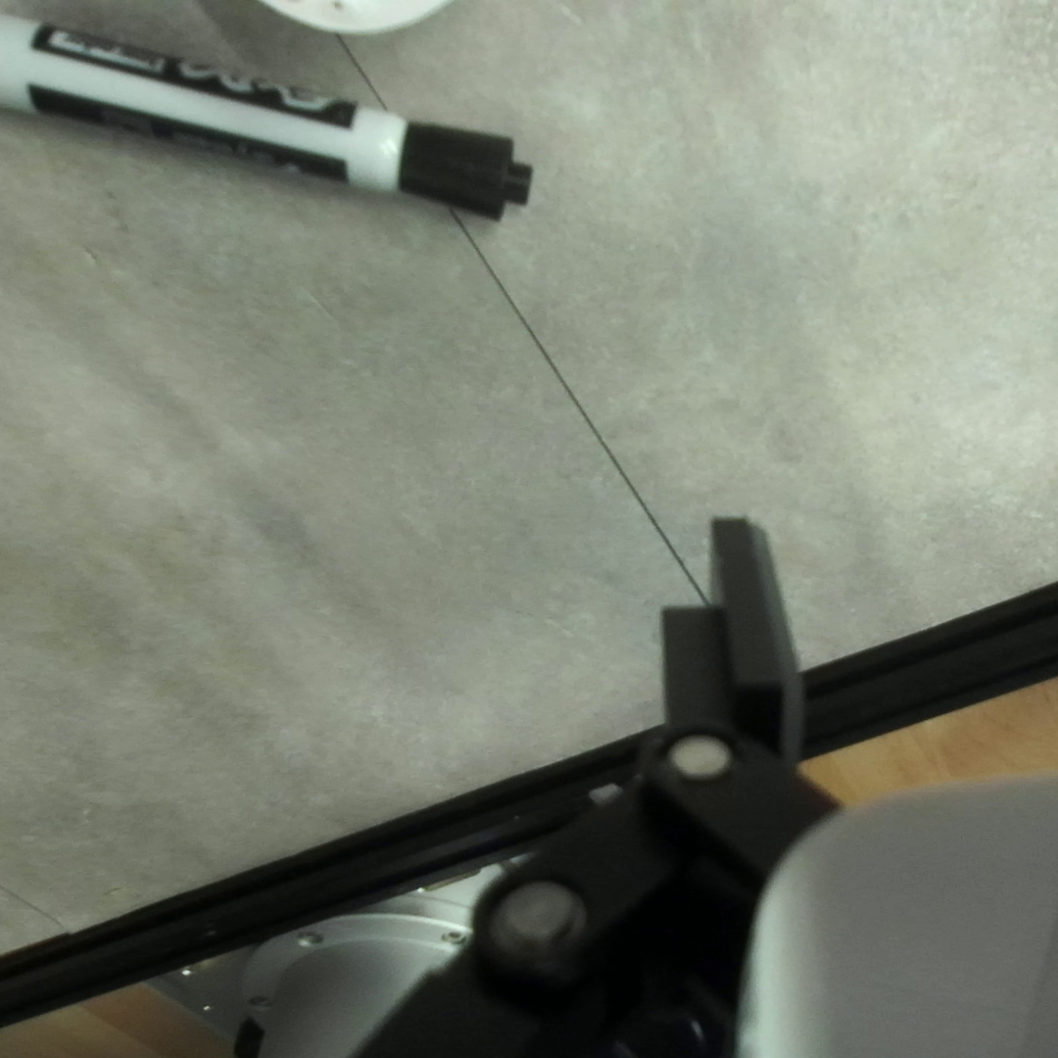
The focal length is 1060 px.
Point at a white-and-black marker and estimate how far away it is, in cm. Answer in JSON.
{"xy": [17, 64], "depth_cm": 19.9}
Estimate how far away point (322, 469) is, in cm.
27.6
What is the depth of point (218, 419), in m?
0.265
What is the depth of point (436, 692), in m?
0.327
